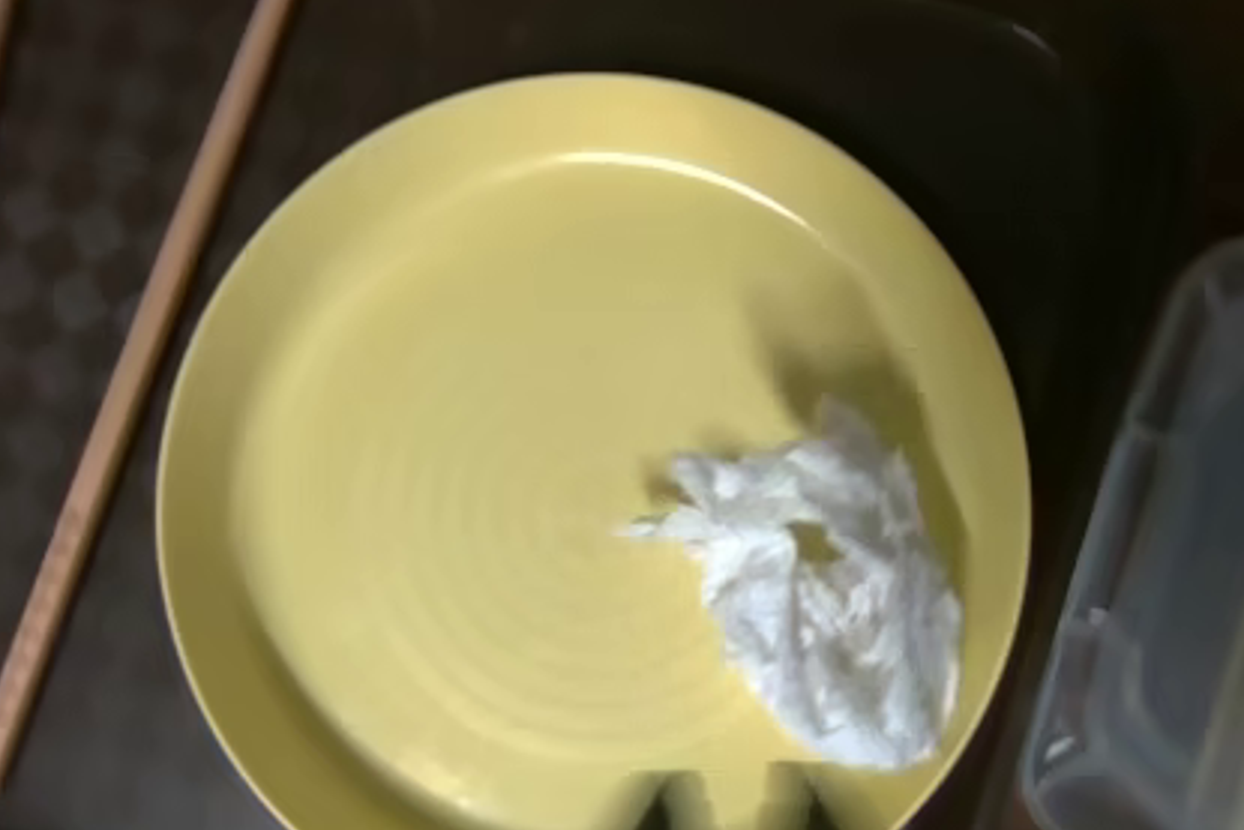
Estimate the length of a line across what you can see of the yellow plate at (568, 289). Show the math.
Physical span ≈ 16.9 cm
Edges: (570, 75), (611, 829)
Apparent span = sqrt((611 - 570)^2 + (829 - 75)^2) = 755 px
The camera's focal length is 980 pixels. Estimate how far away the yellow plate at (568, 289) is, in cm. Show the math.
Depth = focal length * physical span / apparent span = 980 * 16.9 / 755 = 21.9 cm
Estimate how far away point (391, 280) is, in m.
0.223
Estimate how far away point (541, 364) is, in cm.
22.5
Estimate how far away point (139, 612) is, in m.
0.233
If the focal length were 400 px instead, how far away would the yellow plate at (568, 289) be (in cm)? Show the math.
Depth = focal length * physical span / apparent span = 400 * 16.9 / 755 = 9.0 cm
